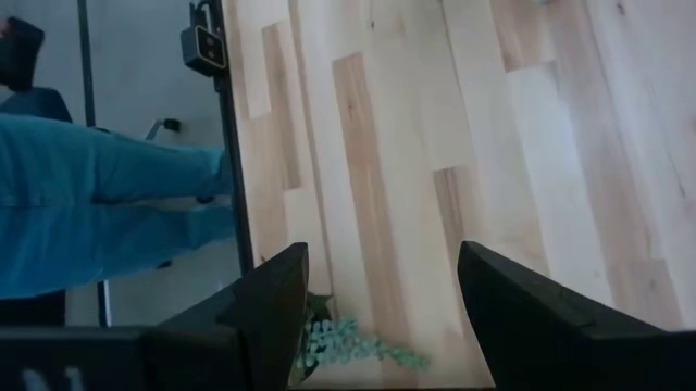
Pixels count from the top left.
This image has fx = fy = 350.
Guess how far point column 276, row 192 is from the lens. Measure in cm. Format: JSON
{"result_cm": 42.9}
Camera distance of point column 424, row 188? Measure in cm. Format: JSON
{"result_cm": 36.6}
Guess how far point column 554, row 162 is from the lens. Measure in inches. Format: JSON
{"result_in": 12.8}
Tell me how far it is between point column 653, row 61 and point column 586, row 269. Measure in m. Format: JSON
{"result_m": 0.190}
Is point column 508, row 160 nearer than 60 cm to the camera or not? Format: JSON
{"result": true}
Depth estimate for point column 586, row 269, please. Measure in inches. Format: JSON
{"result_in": 12.3}
